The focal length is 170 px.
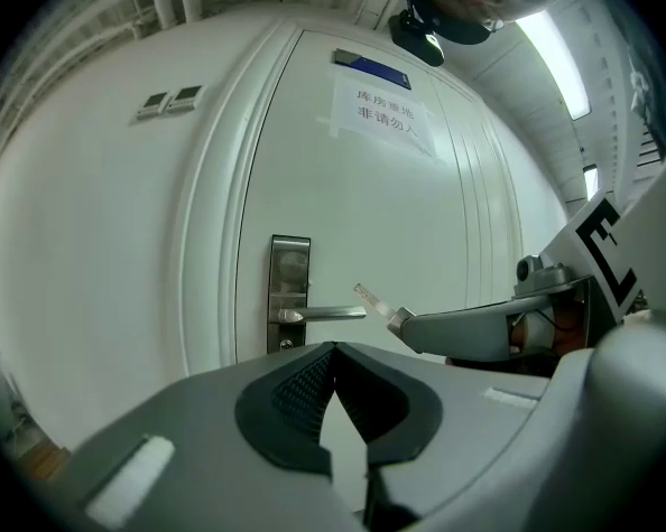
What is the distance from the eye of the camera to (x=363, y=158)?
0.33 m

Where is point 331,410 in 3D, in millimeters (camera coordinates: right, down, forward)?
(-4, 314, 302)

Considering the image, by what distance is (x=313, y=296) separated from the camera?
300 millimetres

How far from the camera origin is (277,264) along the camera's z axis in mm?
280

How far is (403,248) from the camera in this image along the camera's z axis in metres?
0.35

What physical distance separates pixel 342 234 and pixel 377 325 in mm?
196

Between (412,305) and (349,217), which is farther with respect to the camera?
(412,305)

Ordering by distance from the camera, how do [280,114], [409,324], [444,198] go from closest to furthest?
[409,324]
[280,114]
[444,198]

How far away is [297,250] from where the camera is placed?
29.0cm

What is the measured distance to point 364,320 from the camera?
32.4cm

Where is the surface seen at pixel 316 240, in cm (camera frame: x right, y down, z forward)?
(-3.0, -4.7, 30.3)

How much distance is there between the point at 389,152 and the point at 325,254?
29.2 centimetres

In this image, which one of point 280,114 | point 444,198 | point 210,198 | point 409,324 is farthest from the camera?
point 444,198

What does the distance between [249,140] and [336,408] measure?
1.920 feet

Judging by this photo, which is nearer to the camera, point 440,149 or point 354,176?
point 354,176

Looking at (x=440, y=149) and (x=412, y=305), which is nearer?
(x=412, y=305)

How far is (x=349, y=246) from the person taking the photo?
318 millimetres

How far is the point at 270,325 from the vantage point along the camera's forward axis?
0.28 m

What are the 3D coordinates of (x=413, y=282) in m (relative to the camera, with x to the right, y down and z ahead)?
(0.177, 0.038, 0.351)

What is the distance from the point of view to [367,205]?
0.33 meters

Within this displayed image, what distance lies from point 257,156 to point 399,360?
1.227 ft

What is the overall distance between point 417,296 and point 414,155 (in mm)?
356

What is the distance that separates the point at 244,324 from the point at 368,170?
0.39 meters
